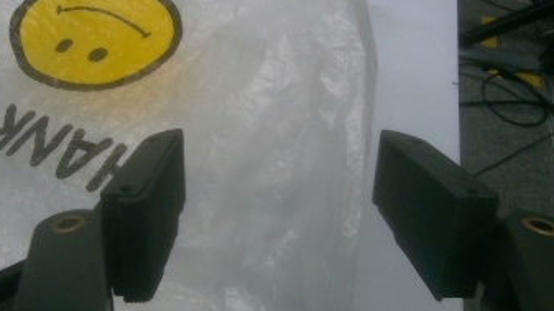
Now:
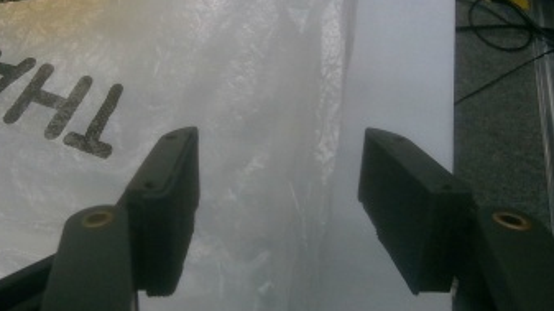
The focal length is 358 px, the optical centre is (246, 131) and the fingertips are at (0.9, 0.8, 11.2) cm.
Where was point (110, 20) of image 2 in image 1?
[174, 110]
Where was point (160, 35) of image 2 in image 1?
[216, 126]
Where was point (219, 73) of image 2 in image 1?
[263, 159]
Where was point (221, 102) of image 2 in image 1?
[264, 183]
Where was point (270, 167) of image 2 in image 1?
[303, 238]
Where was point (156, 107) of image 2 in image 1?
[212, 185]
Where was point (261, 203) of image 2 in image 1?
[295, 269]
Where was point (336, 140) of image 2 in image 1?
[358, 220]
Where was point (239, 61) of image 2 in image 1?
[279, 150]
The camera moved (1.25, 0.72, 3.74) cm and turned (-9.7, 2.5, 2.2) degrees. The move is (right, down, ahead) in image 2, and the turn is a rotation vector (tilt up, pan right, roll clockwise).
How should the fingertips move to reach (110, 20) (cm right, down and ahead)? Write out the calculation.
Same point in image 1: (174, 110)
Lens distortion: small
With the camera's turn undone = (174, 110) rotated by (9.7, -2.5, -2.2) degrees = (154, 51)
Disparity in x = 154 - 110 = 44 px
Pixels from centre = 154 - 246 = -92 px
Depth = (focal length * move right - pixels from centre * move ahead) / disparity = (358 * 1.25 - (-92) * 3.74) / 44 = (447.5 - (-344.08)) / 44 = 791.58 / 44 = 18.0 cm
Right of the camera = (x - centre x) * depth / focal length = (110 - 246) * 18.0 / 358 = -6.8 cm
Down from the camera = (y - centre y) * depth / focal length = (20 - 131) * 18.0 / 358 = -5.6 cm
From the fingertips = (right, down, depth) - fingertips = (-6.8, -5.6, 18.0) - (0.9, 0.8, 11.2) = (-7.7, -6.4, 6.8) cm
Would the fingertips close on that exact spot? no
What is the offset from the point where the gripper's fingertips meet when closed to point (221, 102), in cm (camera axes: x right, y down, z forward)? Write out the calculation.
Same point in image 1: (264, 183)
Lens distortion: small
With the camera's turn undone = (264, 183) rotated by (9.7, -2.5, -2.2) degrees = (249, 122)
Disparity in x = 249 - 221 = 28 px
Pixels from centre = 249 - 246 = 3 px
Depth = (focal length * move right - pixels from centre * move ahead) / disparity = (358 * 1.25 - 3 * 3.74) / 28 = (447.5 - 11.22) / 28 = 436.28 / 28 = 15.6 cm
Right of the camera = (x - centre x) * depth / focal length = (221 - 246) * 15.6 / 358 = -1.1 cm
Down from the camera = (y - centre y) * depth / focal length = (102 - 131) * 15.6 / 358 = -1.3 cm
From the fingertips = (right, down, depth) - fingertips = (-1.1, -1.3, 15.6) - (0.9, 0.8, 11.2) = (-2.0, -2.1, 4.4) cm
Would the fingertips close on that exact spot? no
